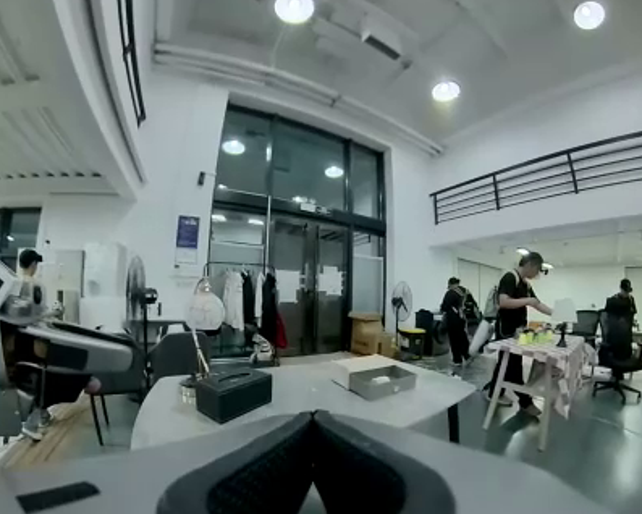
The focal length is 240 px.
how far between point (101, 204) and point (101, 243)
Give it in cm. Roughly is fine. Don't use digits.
Sixty-nine centimetres.
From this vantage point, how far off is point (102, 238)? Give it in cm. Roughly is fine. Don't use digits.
Two hundred fifty-four centimetres.
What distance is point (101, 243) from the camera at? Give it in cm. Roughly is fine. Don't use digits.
Two hundred twenty-eight centimetres.
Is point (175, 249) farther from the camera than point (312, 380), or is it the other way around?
Point (175, 249).
